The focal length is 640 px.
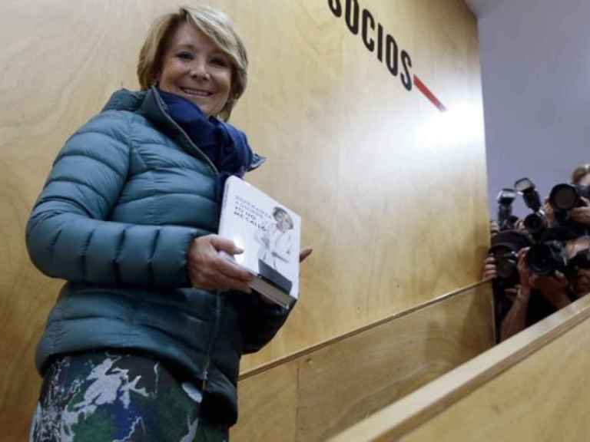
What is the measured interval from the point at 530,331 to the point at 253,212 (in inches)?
19.1

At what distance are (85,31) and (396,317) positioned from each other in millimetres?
1207

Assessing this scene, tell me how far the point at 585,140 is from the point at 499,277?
2.57 meters

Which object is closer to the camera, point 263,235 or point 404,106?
point 263,235

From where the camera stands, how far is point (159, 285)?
2.37 feet

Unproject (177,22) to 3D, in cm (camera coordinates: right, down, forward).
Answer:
(-18, -30, 98)

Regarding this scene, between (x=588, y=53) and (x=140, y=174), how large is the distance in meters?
3.74

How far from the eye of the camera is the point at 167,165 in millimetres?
813

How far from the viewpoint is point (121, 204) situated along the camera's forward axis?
0.79 meters

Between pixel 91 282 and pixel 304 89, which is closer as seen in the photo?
pixel 91 282

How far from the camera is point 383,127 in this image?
220 centimetres

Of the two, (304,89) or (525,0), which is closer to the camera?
(304,89)

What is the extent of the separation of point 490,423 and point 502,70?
3537 millimetres

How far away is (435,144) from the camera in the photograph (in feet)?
8.39

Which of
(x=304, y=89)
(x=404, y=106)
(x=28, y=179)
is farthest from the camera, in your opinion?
(x=404, y=106)

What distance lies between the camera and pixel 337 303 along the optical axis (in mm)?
1800

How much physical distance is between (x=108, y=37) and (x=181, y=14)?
0.46 m

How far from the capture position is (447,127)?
2711mm

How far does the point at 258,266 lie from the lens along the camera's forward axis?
76cm

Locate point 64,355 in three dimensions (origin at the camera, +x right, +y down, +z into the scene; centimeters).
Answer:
(-25, 14, 70)

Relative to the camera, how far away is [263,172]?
1.63m

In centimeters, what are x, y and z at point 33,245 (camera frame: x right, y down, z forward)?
(-29, 3, 73)

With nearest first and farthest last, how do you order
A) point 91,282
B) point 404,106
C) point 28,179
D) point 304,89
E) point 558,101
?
point 91,282
point 28,179
point 304,89
point 404,106
point 558,101
